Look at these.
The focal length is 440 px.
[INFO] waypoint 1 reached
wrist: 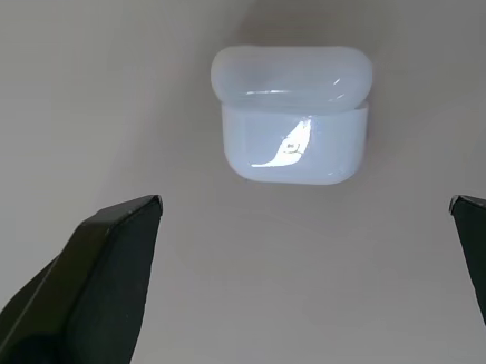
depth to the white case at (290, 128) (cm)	13.4
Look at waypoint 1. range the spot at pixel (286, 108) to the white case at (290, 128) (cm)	0.7
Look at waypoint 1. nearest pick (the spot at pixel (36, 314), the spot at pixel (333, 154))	spot at pixel (36, 314)
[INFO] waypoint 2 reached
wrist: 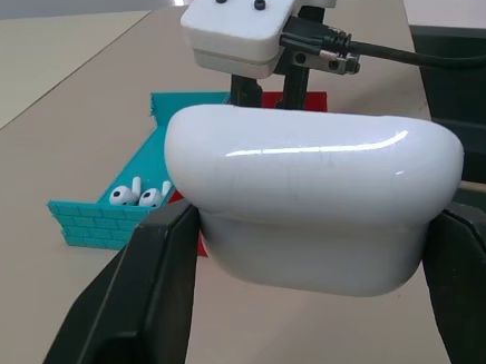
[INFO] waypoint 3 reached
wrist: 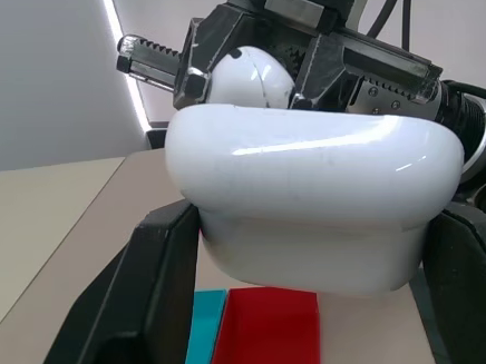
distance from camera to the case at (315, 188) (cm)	8.0
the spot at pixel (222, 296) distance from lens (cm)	35.2
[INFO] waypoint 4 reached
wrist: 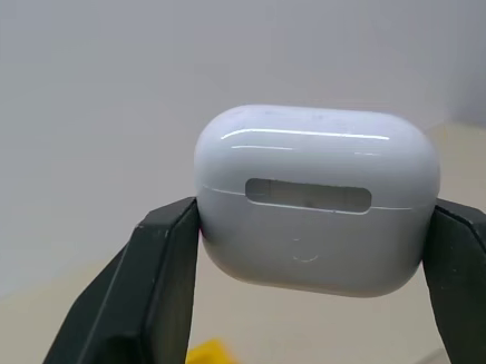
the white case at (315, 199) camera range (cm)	8.6
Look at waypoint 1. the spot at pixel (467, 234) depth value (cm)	9.4
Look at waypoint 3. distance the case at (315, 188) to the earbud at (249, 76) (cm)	6.1
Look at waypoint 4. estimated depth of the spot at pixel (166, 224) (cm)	8.2
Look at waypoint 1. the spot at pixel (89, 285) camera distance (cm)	6.5
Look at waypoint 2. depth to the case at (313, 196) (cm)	7.9
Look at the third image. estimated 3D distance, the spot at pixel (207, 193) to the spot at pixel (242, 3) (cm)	9.1
